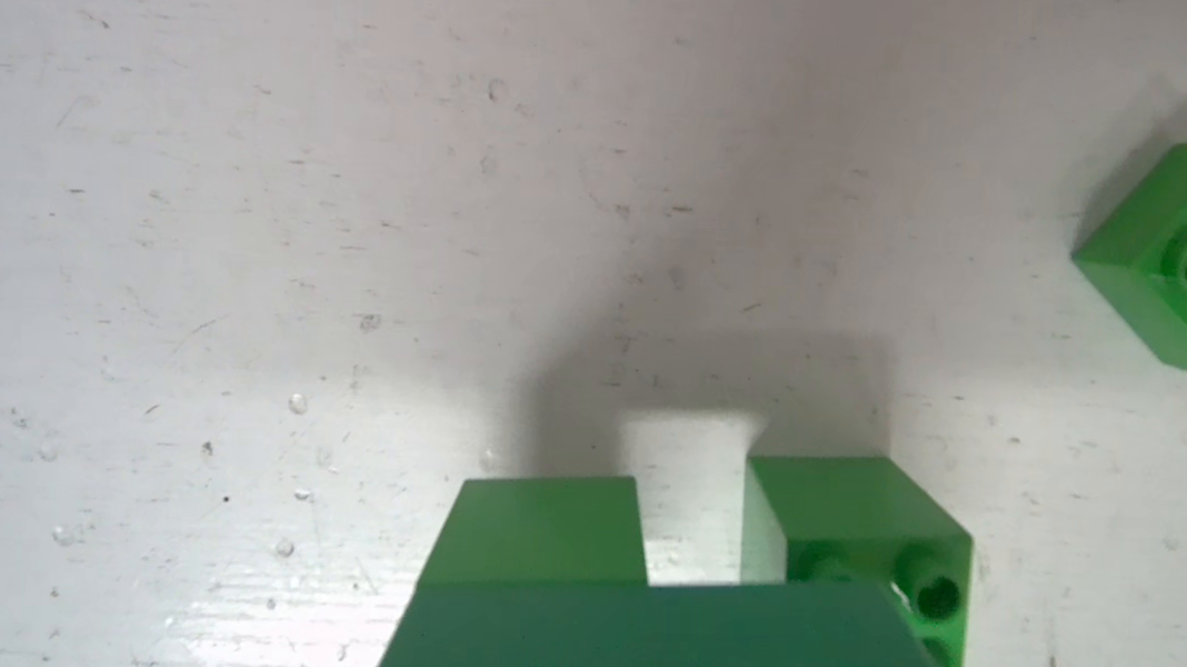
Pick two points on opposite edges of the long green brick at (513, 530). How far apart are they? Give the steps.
Real size ≈ 3.1 cm
Endpoints: (441, 531), (640, 530)
Apparent size = √((640 - 441)² + (531 - 530)²) = 199 px
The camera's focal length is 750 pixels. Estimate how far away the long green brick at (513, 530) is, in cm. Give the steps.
Depth = focal length · real size / apparent size = 750 · 3.1 / 199 = 11.7 cm
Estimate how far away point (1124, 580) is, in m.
0.169
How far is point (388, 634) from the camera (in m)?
0.159
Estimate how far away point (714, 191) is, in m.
0.152
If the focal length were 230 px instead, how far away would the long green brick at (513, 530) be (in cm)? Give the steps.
Depth = focal length · real size / apparent size = 230 · 3.1 / 199 = 3.6 cm
